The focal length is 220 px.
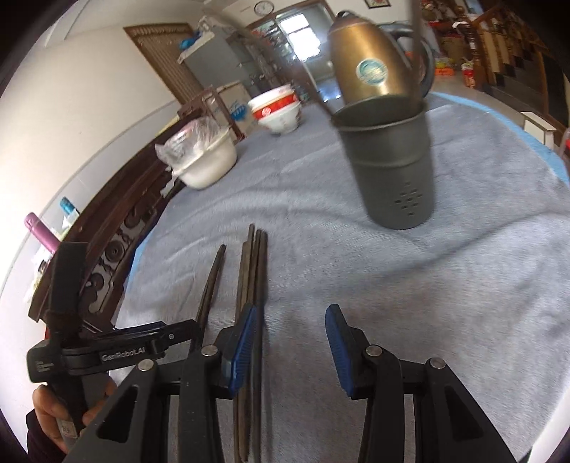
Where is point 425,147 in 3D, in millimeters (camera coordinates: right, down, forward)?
(97, -74, 120)

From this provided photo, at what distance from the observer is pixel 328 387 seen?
0.415 feet

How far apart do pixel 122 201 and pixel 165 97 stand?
6.963 feet

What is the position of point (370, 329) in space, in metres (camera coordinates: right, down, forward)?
(0.057, 0.055, 0.139)

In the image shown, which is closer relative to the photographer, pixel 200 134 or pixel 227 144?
pixel 200 134

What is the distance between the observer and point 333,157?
0.306 meters

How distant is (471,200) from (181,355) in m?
0.341

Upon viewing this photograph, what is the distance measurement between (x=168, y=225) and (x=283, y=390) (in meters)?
0.472

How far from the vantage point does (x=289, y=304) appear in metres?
0.185

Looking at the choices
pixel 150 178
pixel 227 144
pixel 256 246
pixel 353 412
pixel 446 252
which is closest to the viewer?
pixel 353 412

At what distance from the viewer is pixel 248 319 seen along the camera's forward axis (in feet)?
0.321

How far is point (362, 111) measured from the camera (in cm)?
15.9

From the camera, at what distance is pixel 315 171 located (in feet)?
0.990

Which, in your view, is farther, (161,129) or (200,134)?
(161,129)

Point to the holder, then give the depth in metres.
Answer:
[395,167], 0.131 metres

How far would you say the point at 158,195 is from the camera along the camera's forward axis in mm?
592

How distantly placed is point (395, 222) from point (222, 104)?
1.607 m

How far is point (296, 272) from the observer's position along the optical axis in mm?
205
